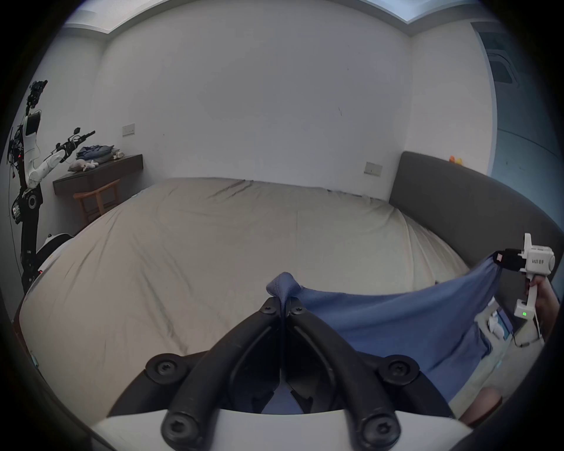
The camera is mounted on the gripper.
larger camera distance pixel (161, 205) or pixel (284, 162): Pixel (284, 162).
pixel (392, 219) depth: 91.9cm.
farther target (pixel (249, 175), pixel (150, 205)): Pixel (249, 175).
